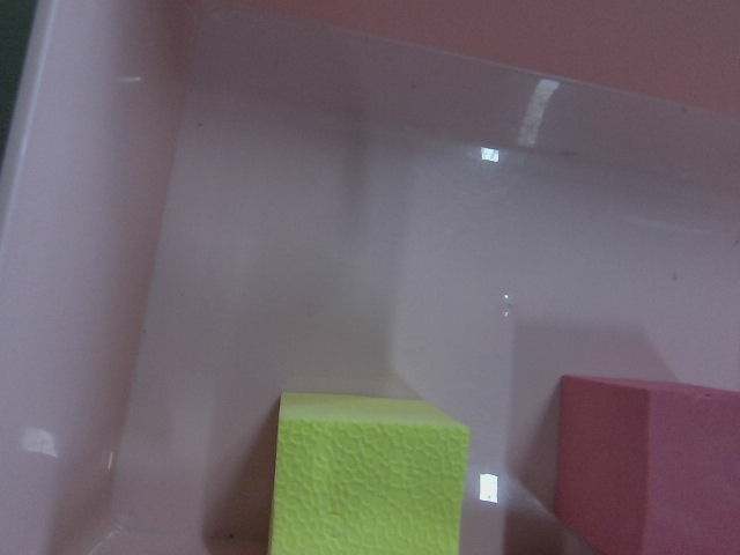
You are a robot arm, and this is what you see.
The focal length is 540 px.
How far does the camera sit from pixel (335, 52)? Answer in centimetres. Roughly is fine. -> 22 cm.
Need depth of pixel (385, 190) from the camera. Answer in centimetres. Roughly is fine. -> 24 cm.
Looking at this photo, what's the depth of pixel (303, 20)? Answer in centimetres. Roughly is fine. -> 21 cm.
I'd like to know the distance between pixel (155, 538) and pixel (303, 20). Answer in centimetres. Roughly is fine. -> 22 cm.
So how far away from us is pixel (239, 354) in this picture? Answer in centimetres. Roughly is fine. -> 23 cm.
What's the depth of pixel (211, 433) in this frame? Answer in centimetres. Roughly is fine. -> 23 cm.
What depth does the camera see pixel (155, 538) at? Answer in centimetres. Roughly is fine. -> 22 cm.
